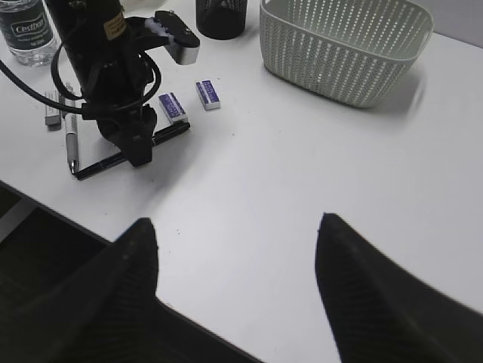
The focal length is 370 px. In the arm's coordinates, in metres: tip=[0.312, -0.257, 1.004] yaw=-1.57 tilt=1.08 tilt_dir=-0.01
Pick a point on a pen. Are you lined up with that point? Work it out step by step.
Pen: at (178, 128)
Spot straight below the gripper: below the image
Offset right in the image ≈ -0.060 m
Offset up in the image ≈ 0.252 m
Image right, in the arm's axes = (cos(yaw), sin(yaw)) = (cos(-1.57), sin(-1.57)) = (0.001, -1.000)
Image up, in the arm's axes = (-sin(yaw), cos(yaw)) = (1.000, 0.001)
Move = offset right × image right + offset up × image up = -0.060 × (0.001, -1.000) + 0.252 × (1.000, 0.001) = (0.252, 0.060) m
Goal = tip + move = (0.312, -0.257) + (0.252, 0.060) = (0.564, -0.197) m
Length of the move = √(0.252² + 0.060²) = 0.259 m
Lined up (within 0.02 m)? 0.259 ≥ 0.02, so no
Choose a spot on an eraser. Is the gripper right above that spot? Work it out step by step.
Eraser: at (210, 100)
Spot straight below the gripper: below the image
Offset right in the image ≈ -0.025 m
Offset up in the image ≈ 0.300 m
Image right, in the arm's axes = (cos(yaw), sin(yaw)) = (cos(-1.57), sin(-1.57)) = (0.001, -1.000)
Image up, in the arm's axes = (-sin(yaw), cos(yaw)) = (1.000, 0.001)
Move = offset right × image right + offset up × image up = -0.025 × (0.001, -1.000) + 0.300 × (1.000, 0.001) = (0.300, 0.025) m
Goal = tip + move = (0.312, -0.257) + (0.300, 0.025) = (0.612, -0.232) m
Length of the move = √(0.300² + 0.025²) = 0.301 m
Lined up (within 0.02 m)? 0.301 ≥ 0.02, so no
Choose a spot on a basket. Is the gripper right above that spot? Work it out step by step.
Basket: at (346, 51)
Spot straight below the gripper: below the image
Offset right in the image ≈ 0.132 m
Offset up in the image ≈ 0.311 m
Image right, in the arm's axes = (cos(yaw), sin(yaw)) = (cos(-1.57), sin(-1.57)) = (0.001, -1.000)
Image up, in the arm's axes = (-sin(yaw), cos(yaw)) = (1.000, 0.001)
Move = offset right × image right + offset up × image up = 0.132 × (0.001, -1.000) + 0.311 × (1.000, 0.001) = (0.311, -0.132) m
Goal = tip + move = (0.312, -0.257) + (0.311, -0.132) = (0.623, -0.389) m
Length of the move = √(0.311² + (-0.132)²) = 0.338 m
Lined up (within 0.02 m)? 0.338 ≥ 0.02, so no
